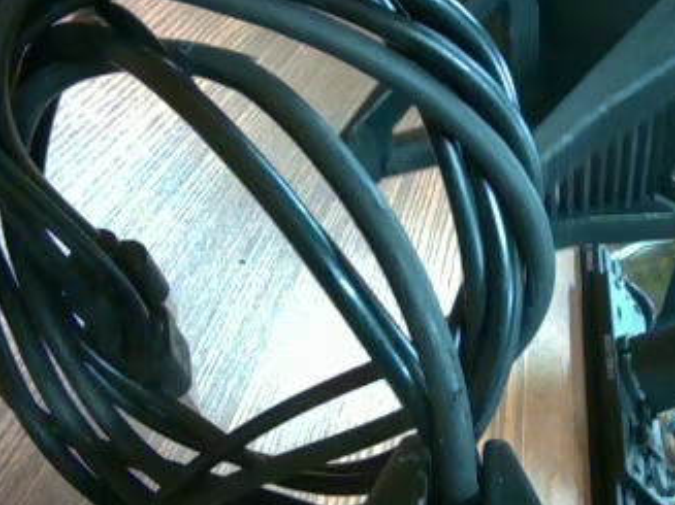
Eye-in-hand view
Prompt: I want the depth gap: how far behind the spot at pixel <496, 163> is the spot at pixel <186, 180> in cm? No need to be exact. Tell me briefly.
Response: My estimate is 21 centimetres.

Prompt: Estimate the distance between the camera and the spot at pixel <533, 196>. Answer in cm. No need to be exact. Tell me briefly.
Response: Its depth is about 8 centimetres.

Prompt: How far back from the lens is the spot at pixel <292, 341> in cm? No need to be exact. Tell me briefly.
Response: Approximately 29 centimetres.

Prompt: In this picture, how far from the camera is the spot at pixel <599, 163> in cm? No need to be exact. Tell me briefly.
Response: Estimated at 14 centimetres.

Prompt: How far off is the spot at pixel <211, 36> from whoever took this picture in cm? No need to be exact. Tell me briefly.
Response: Around 33 centimetres.

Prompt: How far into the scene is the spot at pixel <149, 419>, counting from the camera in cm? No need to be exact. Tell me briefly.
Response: Looks like 13 centimetres.

